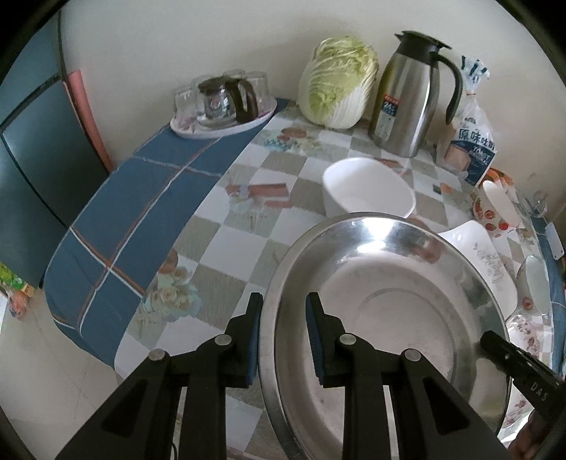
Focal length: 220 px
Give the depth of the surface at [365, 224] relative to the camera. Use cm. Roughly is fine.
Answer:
17 centimetres
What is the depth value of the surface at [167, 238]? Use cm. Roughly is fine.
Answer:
27 centimetres
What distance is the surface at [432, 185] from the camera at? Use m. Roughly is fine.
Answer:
0.33 metres
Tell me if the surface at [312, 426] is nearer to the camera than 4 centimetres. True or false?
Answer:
false
